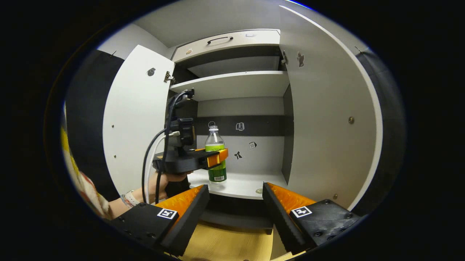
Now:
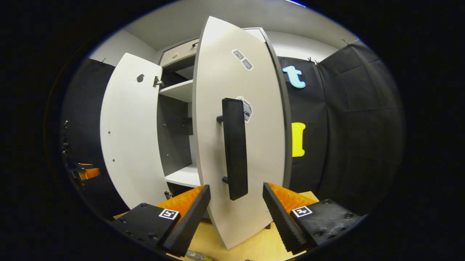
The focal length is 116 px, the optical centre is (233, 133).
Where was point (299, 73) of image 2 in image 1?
hidden
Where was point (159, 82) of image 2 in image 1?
[170, 78]
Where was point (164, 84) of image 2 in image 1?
[175, 80]
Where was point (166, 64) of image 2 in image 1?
[179, 59]
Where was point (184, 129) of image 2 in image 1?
[192, 129]
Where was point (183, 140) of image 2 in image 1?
[191, 141]
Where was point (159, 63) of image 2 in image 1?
[171, 58]
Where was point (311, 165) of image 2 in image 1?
hidden
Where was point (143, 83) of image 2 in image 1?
[154, 77]
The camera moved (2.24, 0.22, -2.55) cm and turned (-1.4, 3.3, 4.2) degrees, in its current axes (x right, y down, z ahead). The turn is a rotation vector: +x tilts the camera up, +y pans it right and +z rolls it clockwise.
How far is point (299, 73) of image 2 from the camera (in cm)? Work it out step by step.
In image 1: hidden, so can't triangulate
Estimated depth ≈ 80.2 cm
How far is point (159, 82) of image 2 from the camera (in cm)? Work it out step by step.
In image 1: (170, 78)
Lens distortion: too large to triangulate
Estimated depth ≈ 39.5 cm
